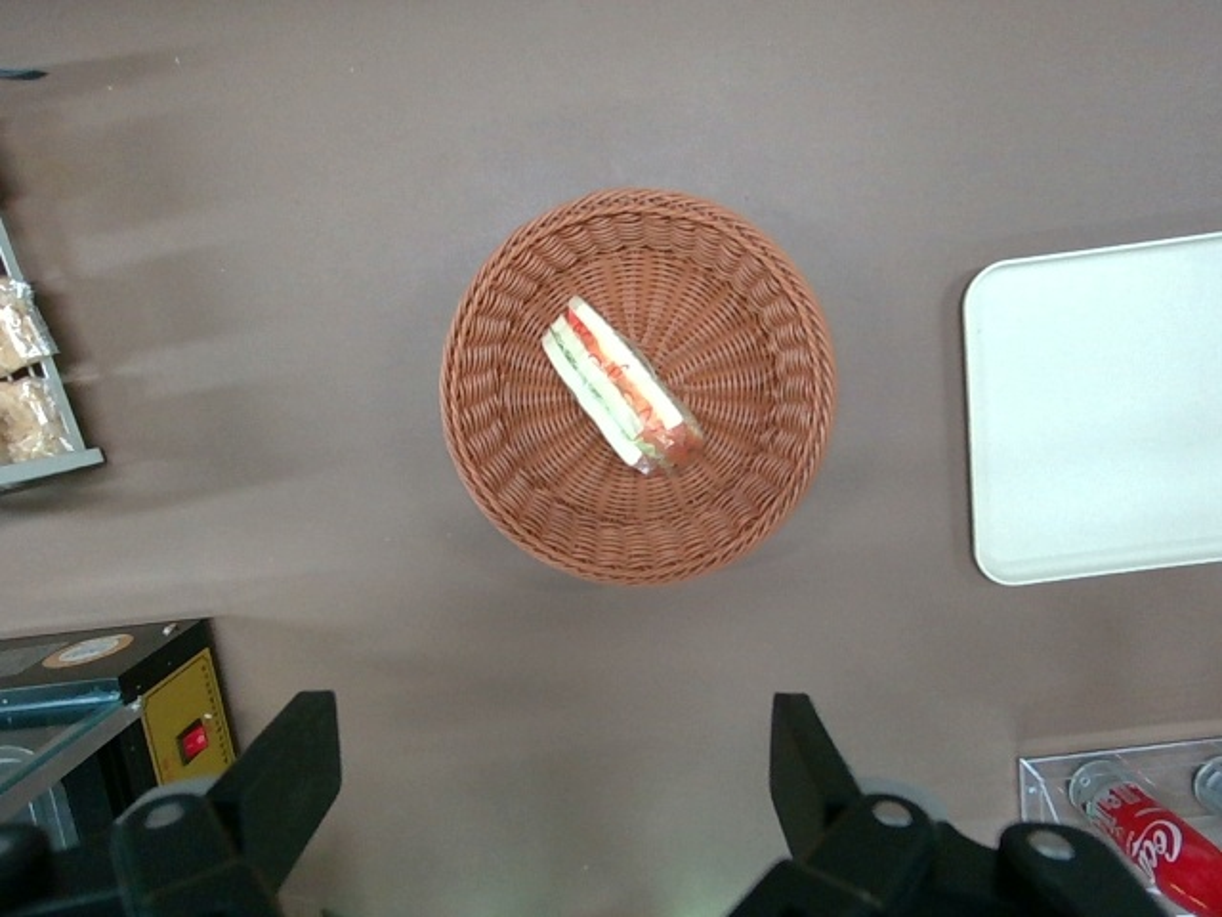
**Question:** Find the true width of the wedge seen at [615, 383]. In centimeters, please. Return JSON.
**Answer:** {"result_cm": 5.1}

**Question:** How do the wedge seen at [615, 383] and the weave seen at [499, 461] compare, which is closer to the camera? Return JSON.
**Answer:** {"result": "wedge"}

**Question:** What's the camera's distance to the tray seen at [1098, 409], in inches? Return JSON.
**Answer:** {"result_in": 23.4}

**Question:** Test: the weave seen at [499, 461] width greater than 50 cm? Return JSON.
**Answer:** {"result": false}

